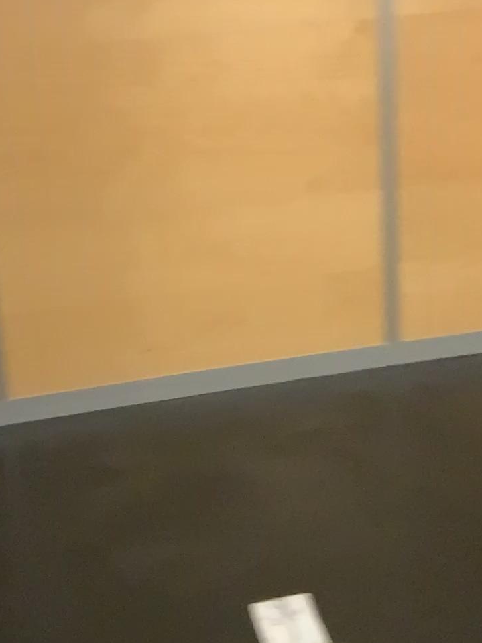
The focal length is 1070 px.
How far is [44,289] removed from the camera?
3.03 meters

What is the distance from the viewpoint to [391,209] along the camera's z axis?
3.14 meters

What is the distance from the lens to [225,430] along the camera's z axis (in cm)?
304

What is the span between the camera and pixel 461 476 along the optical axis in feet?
8.99

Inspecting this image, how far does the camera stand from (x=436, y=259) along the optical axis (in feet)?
10.7

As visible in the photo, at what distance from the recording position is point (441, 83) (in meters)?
3.03

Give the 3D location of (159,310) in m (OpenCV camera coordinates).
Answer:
(-0.23, -0.03, 3.12)

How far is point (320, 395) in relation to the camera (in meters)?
3.18

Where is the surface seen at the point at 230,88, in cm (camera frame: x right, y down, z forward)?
(-3, -64, 290)

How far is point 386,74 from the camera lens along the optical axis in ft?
9.76

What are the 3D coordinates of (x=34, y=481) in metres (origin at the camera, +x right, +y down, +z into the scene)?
(-0.53, 0.41, 2.84)

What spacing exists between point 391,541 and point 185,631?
529 millimetres

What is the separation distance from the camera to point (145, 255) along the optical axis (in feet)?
10.0
